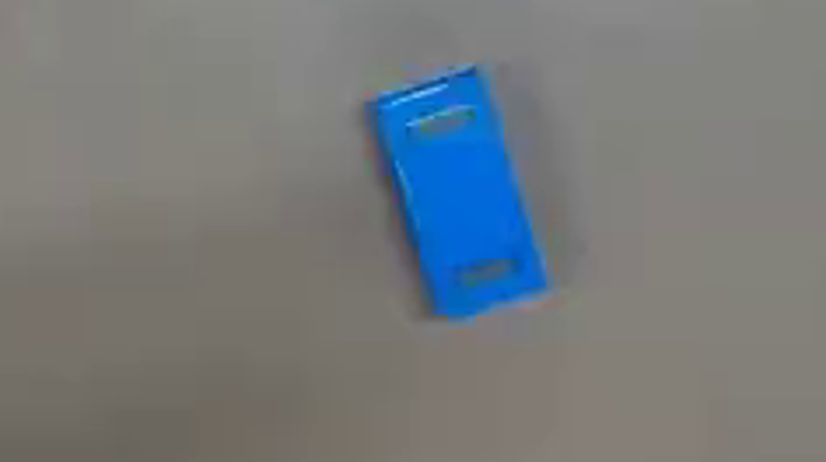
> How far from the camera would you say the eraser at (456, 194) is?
24.5 inches
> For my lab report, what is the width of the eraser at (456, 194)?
2.3 inches
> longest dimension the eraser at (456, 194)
4.3 inches
